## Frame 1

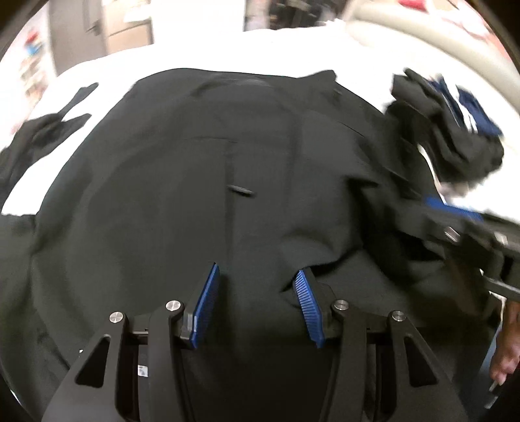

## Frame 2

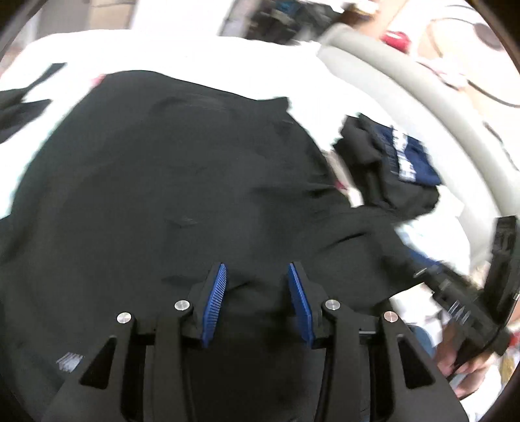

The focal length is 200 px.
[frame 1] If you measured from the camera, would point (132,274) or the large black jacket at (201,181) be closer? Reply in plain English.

In the depth comparison of point (132,274) and the large black jacket at (201,181), the closer one is point (132,274).

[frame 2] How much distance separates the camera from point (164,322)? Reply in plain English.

From where the picture was taken, point (164,322) is about 6.5 cm away.

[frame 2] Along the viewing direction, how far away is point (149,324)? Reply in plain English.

Along the camera's viewing axis, point (149,324) is 6.7 cm out.

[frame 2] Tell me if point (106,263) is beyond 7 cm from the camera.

Yep

